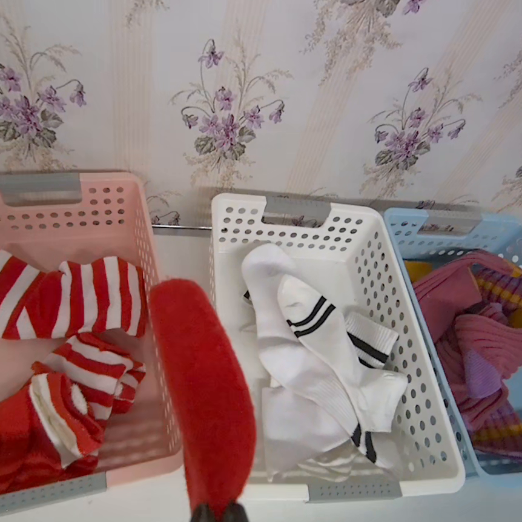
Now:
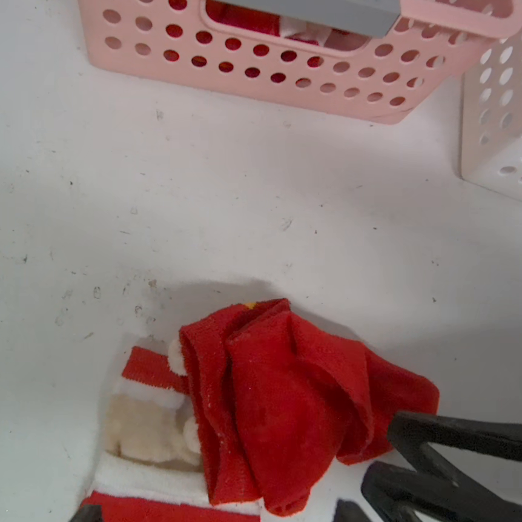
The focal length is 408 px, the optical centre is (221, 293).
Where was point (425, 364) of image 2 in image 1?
out of view
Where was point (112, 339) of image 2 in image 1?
out of view
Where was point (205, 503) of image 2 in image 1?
out of view
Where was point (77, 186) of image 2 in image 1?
out of view
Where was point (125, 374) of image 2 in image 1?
out of view
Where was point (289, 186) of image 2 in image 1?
out of view
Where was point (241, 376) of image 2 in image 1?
out of view
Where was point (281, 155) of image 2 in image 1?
out of view
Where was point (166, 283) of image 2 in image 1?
out of view
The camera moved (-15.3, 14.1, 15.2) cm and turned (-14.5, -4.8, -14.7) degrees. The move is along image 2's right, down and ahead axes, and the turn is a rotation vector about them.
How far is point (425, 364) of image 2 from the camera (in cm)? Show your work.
In image 1: out of view, so can't triangulate
Depth ≈ 22.7 cm
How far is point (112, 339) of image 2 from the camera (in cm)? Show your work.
In image 1: out of view, so can't triangulate
Depth ≈ 19.7 cm
